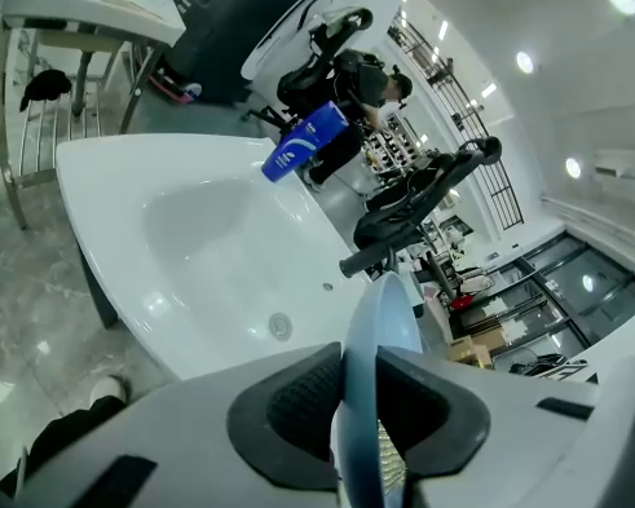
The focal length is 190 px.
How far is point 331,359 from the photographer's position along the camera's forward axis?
3.52 inches

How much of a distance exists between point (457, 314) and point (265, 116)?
5.487 m

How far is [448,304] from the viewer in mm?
4162

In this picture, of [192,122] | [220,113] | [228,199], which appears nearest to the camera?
[228,199]

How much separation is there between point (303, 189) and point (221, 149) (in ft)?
0.634

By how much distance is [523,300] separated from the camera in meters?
2.967

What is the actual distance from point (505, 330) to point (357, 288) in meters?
4.846

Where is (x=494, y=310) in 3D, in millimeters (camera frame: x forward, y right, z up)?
(3387, 4133, -1400)

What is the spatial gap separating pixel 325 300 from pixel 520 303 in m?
5.370

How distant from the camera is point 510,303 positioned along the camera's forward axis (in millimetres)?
3201

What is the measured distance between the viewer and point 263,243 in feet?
1.176

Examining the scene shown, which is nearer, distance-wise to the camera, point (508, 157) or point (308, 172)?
point (308, 172)

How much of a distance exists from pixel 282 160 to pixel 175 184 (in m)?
0.184

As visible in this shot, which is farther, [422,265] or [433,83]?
[433,83]

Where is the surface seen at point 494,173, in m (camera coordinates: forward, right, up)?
(3.914, 4.925, 2.330)

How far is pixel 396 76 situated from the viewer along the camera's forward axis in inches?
42.72

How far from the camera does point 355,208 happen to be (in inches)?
93.16

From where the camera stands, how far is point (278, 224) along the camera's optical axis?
36.7 cm

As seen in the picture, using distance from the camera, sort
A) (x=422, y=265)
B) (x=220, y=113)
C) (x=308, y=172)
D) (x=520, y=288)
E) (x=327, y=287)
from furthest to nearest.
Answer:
(x=520, y=288) > (x=308, y=172) > (x=220, y=113) > (x=422, y=265) > (x=327, y=287)

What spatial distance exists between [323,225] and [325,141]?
7.26 inches

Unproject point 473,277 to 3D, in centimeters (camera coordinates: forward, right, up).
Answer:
(405.6, 401.5, -62.8)

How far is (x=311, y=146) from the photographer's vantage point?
1.031 feet

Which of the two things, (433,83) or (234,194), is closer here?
(234,194)
